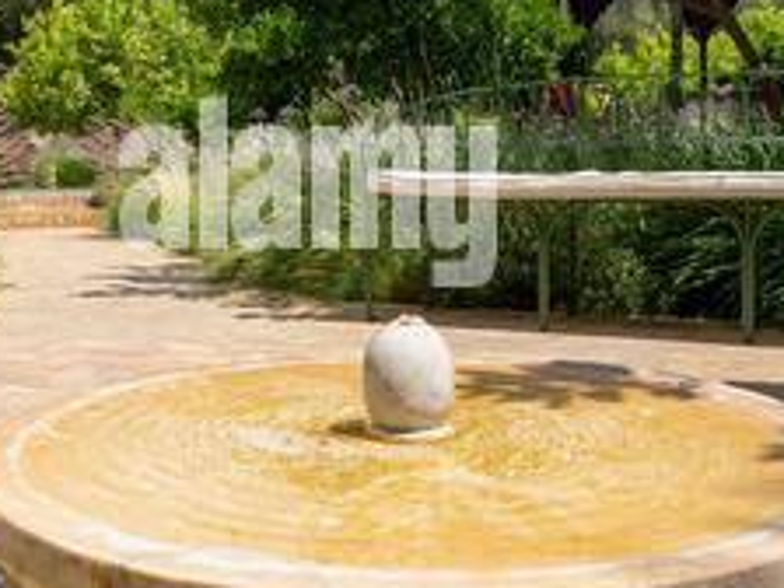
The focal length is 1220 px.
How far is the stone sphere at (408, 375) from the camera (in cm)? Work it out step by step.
Edges: (408, 315), (408, 436)
Actual size ≈ 31.9 cm
Apparent size = 436 − 315 = 121 px
Depth = focal length × actual size ÷ apparent size = 1220 × 31.9 ÷ 121 = 321.6 cm
